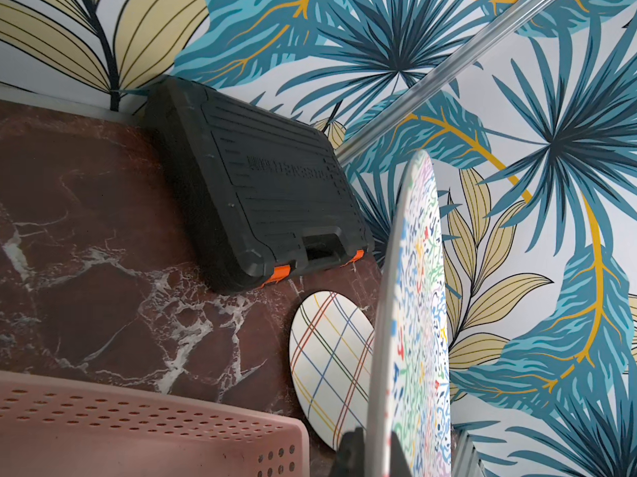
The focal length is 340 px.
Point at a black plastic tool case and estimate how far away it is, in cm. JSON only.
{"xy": [254, 174], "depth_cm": 48.7}
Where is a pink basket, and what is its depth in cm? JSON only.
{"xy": [27, 465], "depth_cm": 25.0}
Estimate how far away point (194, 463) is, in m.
0.337
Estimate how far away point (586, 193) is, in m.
0.687
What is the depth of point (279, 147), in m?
0.573
